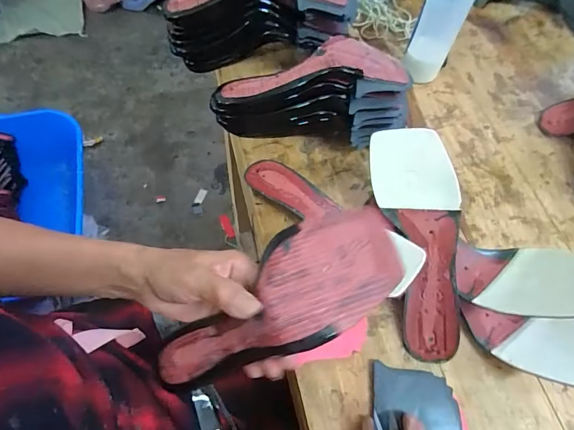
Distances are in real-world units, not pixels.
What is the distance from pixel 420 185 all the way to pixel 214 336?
0.26 meters

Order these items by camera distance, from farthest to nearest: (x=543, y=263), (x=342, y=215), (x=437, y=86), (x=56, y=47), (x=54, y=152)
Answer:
(x=56, y=47) → (x=54, y=152) → (x=437, y=86) → (x=543, y=263) → (x=342, y=215)

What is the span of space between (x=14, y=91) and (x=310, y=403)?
151.8cm

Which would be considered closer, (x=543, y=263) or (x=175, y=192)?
(x=543, y=263)

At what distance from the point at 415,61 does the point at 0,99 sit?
56.75 inches

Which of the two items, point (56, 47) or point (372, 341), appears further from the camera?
point (56, 47)

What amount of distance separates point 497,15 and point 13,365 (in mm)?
828

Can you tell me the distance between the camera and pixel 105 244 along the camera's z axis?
31.7cm

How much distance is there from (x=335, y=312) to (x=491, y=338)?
225 millimetres

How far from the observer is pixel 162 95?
1440mm

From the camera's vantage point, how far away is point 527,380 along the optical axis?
38.5 centimetres

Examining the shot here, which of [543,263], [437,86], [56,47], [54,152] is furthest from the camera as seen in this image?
[56,47]

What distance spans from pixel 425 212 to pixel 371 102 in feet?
0.47

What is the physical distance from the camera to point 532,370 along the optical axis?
351mm

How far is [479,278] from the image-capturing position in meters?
0.41

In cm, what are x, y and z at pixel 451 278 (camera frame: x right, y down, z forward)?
(16.6, 6.4, 38.2)

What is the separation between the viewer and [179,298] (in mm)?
288

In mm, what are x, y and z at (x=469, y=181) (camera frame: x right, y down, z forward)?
(241, -44, 498)

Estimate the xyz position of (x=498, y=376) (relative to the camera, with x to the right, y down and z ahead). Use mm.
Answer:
(215, 164, 384)

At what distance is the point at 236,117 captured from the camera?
46.0cm

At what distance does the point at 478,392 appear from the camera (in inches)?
14.68

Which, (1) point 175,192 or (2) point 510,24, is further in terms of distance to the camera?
(1) point 175,192

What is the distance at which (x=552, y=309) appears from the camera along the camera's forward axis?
336mm
